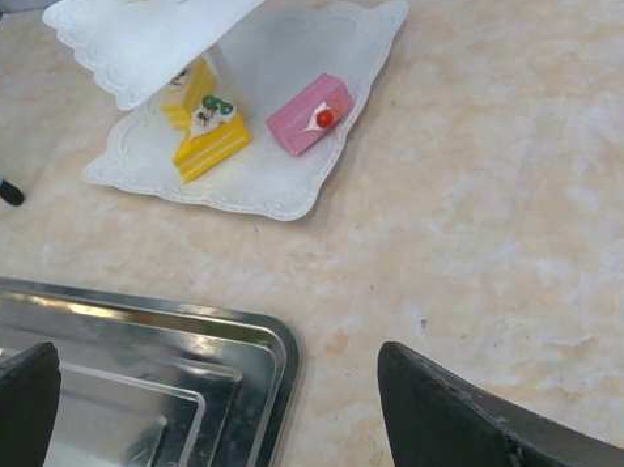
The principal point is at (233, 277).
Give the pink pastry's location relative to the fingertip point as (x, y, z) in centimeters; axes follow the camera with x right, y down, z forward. [7.3, -15.5, 30.2]
